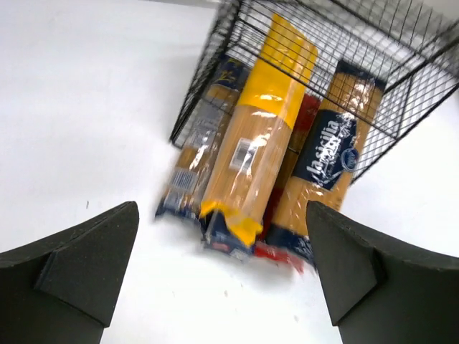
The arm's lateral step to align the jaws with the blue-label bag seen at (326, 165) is 124 millimeters to the right.
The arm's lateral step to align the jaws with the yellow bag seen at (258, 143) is 38 millimeters to the right.
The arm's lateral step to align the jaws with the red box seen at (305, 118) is 119 millimeters to the right.
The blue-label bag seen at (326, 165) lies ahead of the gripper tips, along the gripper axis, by 146 millimeters.
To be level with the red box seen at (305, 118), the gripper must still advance 255 millimeters.
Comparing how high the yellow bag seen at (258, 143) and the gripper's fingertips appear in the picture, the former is higher.
